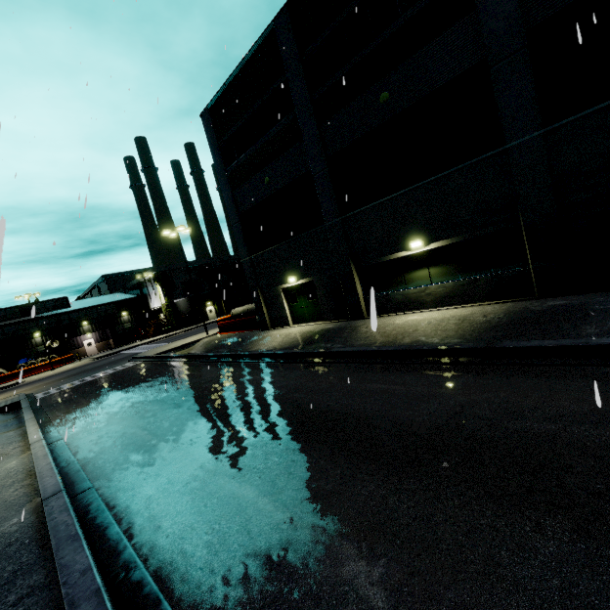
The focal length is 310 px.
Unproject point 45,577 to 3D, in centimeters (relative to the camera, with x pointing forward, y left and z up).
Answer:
(423, 357, -375)

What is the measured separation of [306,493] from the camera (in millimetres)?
4231

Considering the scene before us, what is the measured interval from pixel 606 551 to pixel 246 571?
326cm

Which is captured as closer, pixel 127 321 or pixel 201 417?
pixel 201 417

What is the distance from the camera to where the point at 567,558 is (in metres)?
2.59

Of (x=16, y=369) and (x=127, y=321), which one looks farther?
(x=127, y=321)

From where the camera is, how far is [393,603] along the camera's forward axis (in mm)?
2596

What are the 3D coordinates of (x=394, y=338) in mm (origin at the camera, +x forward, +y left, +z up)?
(11496, -3277, -1252)

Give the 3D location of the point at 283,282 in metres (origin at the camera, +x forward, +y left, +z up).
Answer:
(19.55, 1.32, 1.41)

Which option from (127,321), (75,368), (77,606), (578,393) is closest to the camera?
(77,606)

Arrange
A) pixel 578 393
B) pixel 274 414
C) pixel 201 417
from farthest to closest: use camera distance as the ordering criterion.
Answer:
pixel 201 417, pixel 274 414, pixel 578 393

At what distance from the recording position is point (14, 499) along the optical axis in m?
6.86

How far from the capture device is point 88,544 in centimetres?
426

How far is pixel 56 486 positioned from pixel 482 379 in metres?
8.39

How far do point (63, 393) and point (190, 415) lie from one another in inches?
618

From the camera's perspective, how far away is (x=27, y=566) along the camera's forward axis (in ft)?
14.9

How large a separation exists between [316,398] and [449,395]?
296 cm

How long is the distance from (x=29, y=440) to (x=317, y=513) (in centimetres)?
1034

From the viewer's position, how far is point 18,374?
3770 centimetres

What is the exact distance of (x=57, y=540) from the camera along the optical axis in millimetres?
4164

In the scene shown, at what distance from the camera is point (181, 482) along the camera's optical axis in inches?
210

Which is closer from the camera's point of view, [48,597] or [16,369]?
[48,597]

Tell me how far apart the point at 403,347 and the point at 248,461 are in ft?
16.9
